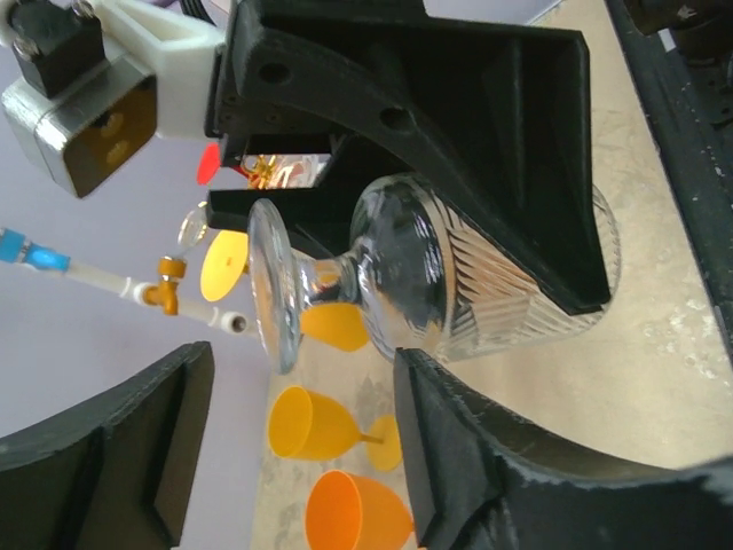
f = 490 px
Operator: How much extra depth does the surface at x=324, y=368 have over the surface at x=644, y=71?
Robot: approx. 224 mm
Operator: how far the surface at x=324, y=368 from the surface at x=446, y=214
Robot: approx. 703 mm
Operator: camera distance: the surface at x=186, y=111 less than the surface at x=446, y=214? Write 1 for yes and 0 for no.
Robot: 0
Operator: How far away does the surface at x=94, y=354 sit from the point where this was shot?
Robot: approx. 723 mm
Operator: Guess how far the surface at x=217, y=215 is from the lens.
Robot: approx. 193 mm
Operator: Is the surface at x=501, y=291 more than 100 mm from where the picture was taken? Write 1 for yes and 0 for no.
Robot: 1
